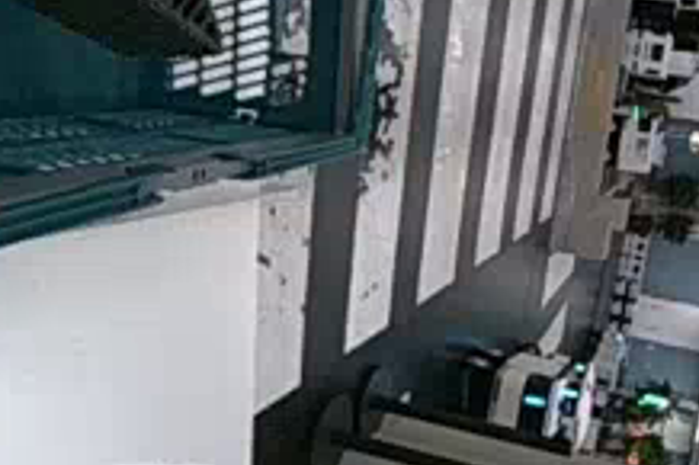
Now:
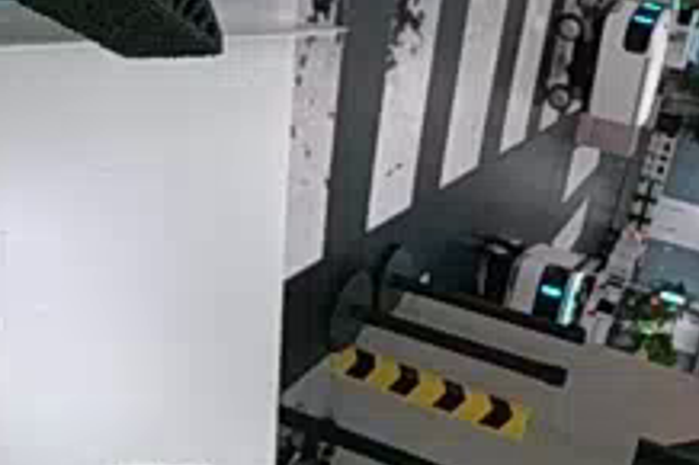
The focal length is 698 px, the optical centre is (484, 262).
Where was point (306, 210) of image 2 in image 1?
[280, 340]
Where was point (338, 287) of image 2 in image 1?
[317, 411]
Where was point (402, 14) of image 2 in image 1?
[372, 143]
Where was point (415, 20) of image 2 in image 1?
[384, 148]
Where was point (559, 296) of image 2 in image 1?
[543, 406]
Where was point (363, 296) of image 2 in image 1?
[344, 420]
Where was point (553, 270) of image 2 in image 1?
[535, 380]
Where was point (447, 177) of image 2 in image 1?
[423, 294]
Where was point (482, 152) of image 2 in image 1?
[458, 266]
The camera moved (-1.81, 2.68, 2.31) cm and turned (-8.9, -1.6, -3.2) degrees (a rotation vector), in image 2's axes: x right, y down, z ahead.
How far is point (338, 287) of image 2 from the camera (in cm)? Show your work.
Same point in image 1: (317, 411)
Lens distortion: small
With the camera's turn undone = (317, 411) rotated by (8.9, 1.6, 3.2) degrees = (336, 291)
Shift in y = 291 - 287 = 4 px, too small to triangulate
Depth by eye ≈ 260.2 cm
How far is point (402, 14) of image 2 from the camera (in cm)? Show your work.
Same point in image 1: (372, 143)
Lens distortion: small
With the camera's turn undone = (372, 143) rotated by (8.9, 1.6, 3.2) degrees = (398, 22)
Shift in y = 22 - 14 = 8 px, too small to triangulate
Depth by eye ≈ 244.2 cm
